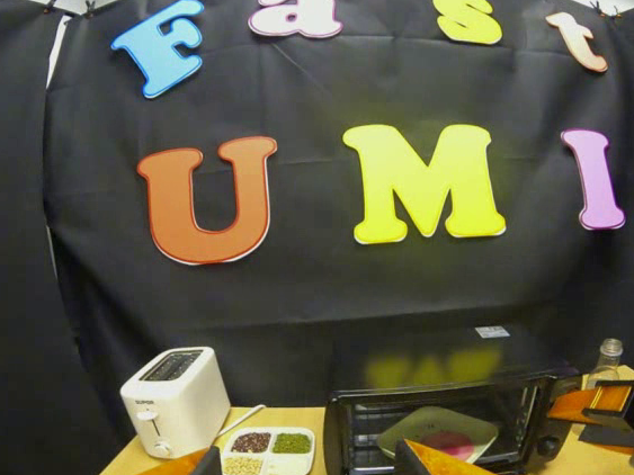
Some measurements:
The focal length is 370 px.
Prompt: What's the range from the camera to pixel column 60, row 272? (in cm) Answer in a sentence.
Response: From the lens, pixel column 60, row 272 is about 63.9 centimeters away.

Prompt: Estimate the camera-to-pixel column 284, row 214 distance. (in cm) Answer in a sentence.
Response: Pixel column 284, row 214 has a depth from the camera of 71.3 centimeters.

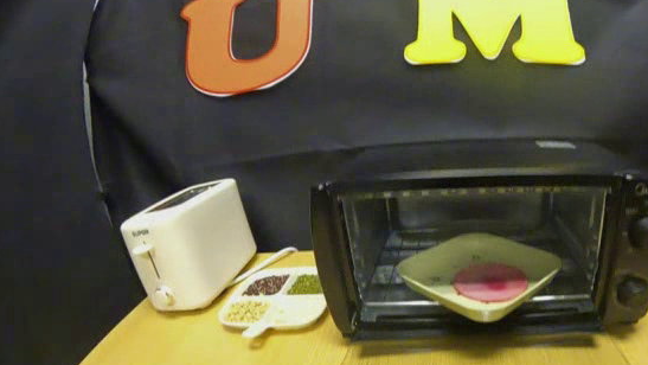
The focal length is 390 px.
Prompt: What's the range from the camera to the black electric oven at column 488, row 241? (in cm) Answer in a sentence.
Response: From the lens, the black electric oven at column 488, row 241 is about 39.0 centimeters away.

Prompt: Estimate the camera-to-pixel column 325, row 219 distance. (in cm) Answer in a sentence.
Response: Pixel column 325, row 219 has a depth from the camera of 33.0 centimeters.

